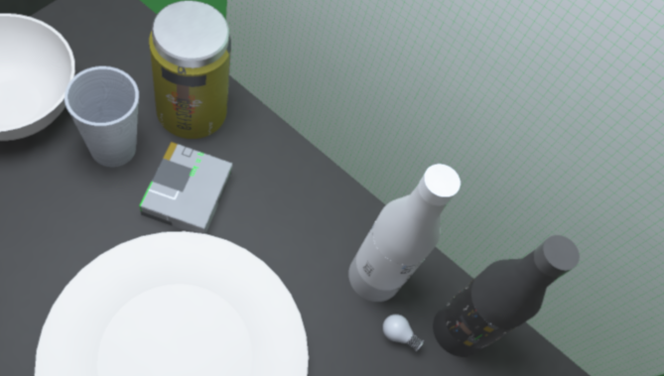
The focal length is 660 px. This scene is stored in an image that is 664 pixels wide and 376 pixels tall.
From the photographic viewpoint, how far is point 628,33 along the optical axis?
2.442ft

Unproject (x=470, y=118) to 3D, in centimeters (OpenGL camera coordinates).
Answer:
(20.7, 10.4, -99.8)

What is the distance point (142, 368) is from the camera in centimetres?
64.8

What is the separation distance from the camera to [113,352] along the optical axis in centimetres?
65.0

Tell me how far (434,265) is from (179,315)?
29.4 cm

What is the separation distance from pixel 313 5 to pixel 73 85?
0.499 m

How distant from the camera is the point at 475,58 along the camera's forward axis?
35.96 inches

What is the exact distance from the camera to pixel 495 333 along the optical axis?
63.6cm

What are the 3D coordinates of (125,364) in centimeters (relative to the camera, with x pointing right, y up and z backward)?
(-20.7, -17.7, -64.6)

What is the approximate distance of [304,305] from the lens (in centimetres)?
71.4

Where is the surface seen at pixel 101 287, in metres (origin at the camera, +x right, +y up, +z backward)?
(-0.239, -0.103, -0.670)

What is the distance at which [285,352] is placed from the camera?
0.674 metres

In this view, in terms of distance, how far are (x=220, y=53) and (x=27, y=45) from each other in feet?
0.880

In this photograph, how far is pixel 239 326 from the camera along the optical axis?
0.685 m

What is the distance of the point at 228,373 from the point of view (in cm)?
66.1
